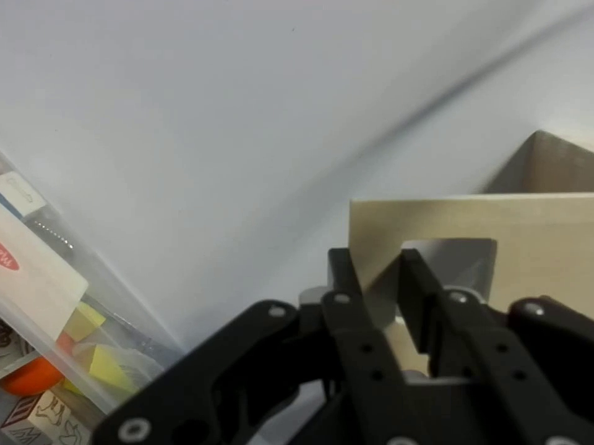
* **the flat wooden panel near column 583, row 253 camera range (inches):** 6.3
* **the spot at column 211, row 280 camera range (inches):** 13.2
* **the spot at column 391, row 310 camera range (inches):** 6.7
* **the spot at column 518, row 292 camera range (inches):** 6.5
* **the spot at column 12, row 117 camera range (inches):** 11.3
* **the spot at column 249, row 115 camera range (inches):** 11.3
